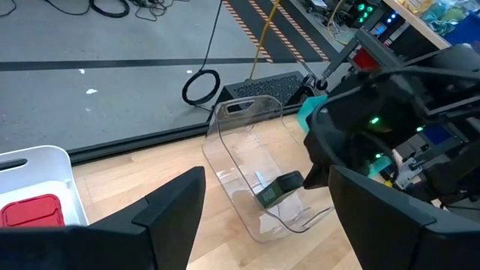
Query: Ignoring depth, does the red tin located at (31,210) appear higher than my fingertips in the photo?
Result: No.
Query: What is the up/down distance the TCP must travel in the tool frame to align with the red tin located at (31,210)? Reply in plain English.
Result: I'd say 0.100 m down.
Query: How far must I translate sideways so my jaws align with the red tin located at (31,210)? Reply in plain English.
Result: About 0.228 m left.
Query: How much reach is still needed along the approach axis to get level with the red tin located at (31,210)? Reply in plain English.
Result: 0.110 m from the fingertips.
